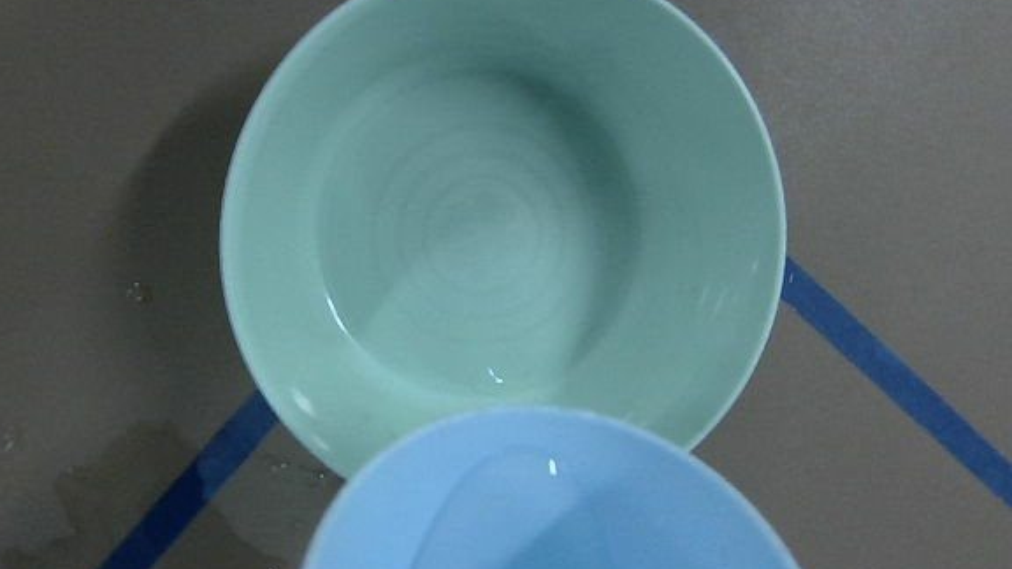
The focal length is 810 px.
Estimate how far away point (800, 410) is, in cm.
22.7
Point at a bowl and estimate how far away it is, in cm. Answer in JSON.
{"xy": [503, 195], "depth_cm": 20.8}
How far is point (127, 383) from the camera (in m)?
0.206
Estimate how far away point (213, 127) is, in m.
0.203
